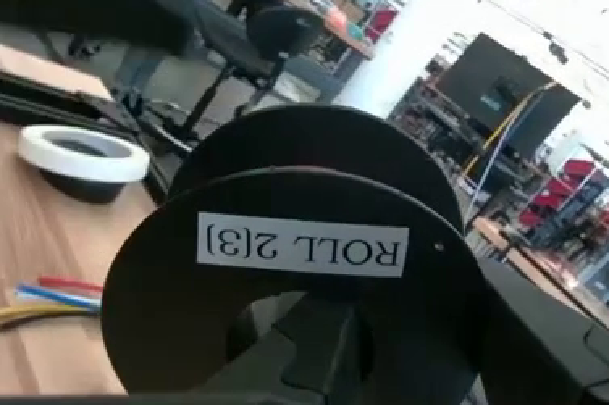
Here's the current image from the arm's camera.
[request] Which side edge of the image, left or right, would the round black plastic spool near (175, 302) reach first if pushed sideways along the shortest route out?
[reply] Left
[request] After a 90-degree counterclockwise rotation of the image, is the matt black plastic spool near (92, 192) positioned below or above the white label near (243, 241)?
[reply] Below
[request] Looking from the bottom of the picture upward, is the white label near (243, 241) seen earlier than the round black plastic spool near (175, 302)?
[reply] No
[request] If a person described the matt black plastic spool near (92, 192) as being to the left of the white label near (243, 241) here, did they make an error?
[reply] No
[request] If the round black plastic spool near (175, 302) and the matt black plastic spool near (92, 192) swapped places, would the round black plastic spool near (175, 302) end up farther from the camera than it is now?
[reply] Yes
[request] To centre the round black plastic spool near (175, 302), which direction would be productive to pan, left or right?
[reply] Left
